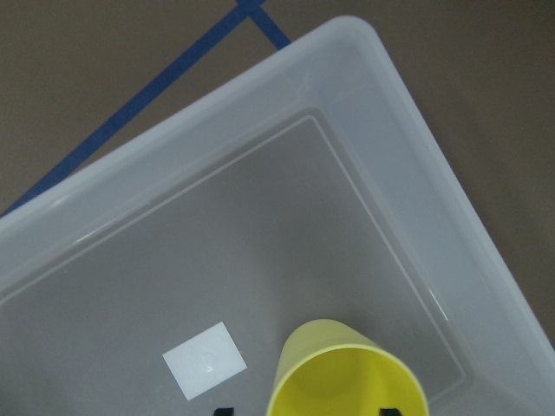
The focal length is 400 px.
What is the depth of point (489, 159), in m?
0.278
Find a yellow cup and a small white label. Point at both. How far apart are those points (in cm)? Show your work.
Yellow cup: at (334, 372), depth ≈ 26.8 cm
Small white label: at (206, 360), depth ≈ 26.9 cm
Gap in the image plane ≈ 8.5 cm
Depth gap = 26.9 − 26.8 = 0.1 cm
Straight-line distance = √(gap in the image plane² + depth gap²) = √(8.5² + 0.1²) = 8.5 cm
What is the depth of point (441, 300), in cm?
27.2
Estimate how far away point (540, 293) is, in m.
0.281
